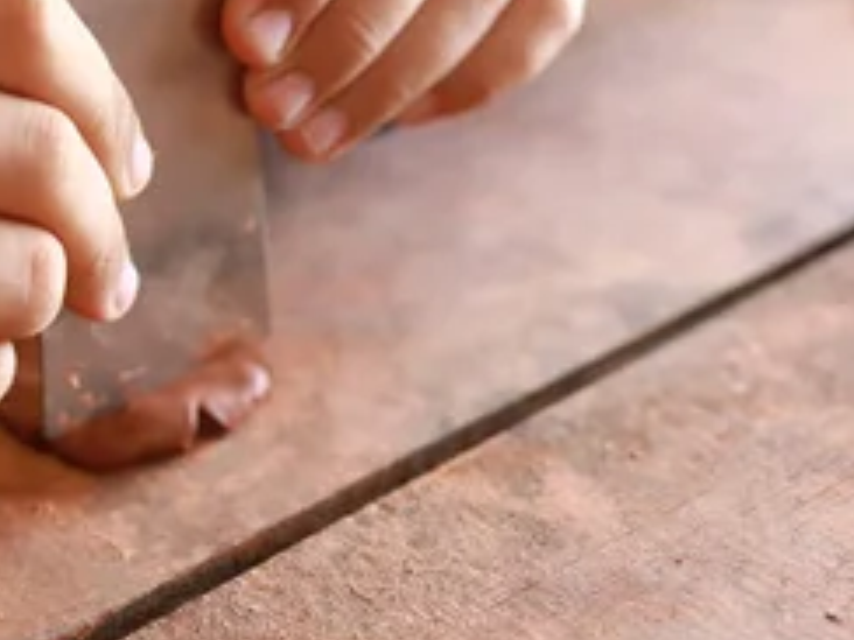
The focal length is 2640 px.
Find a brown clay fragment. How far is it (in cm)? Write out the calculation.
Location: (173, 414)
Edges: (64, 459), (267, 372)
Apparent size = sqrt((267 - 64)**2 + (459 - 372)**2) = 221 px
Actual size ~ 2.8 cm
Depth = focal length * actual size / apparent size = 2640 * 2.8 / 221 = 33.4 cm
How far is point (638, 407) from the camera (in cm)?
33.4
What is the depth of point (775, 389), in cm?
33.6
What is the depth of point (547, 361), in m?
0.344
